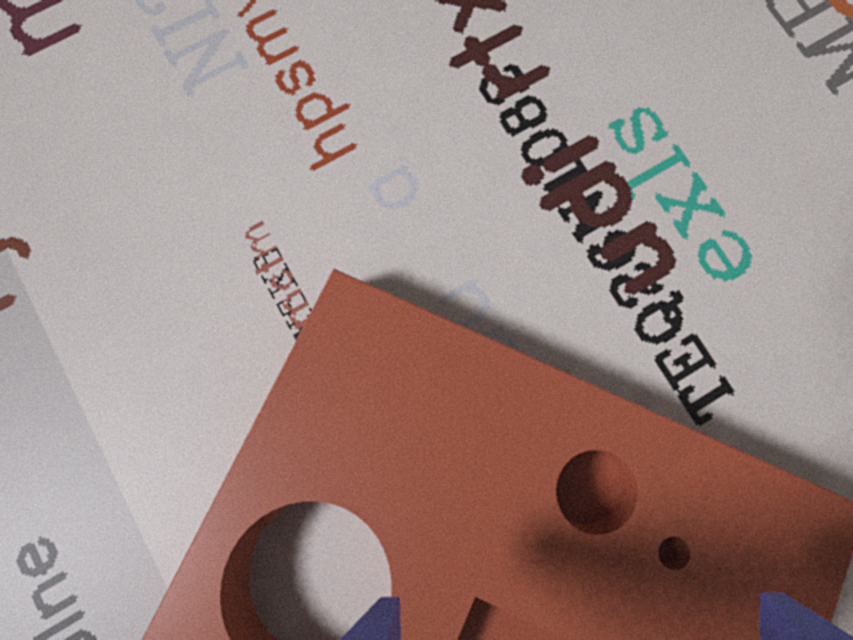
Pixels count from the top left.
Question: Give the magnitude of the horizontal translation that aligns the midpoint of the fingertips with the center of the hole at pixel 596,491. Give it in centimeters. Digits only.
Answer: 2.1

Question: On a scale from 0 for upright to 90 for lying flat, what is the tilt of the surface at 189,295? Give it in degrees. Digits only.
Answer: 90

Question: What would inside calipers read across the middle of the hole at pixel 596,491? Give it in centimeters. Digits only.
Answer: 2.0

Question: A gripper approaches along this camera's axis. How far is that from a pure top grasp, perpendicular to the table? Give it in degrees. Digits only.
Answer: 12

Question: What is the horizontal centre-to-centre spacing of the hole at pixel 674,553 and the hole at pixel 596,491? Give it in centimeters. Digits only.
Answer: 2.3

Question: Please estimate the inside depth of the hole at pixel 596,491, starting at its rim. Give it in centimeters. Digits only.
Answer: 1.7

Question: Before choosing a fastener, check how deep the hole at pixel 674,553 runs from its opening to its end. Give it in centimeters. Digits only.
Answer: 0.8

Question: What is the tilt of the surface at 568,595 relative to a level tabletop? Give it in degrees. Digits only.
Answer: 0

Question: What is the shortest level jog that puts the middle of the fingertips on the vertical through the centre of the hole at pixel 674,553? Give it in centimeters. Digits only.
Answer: 2.8

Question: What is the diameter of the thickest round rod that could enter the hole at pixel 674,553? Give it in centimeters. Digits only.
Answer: 0.8

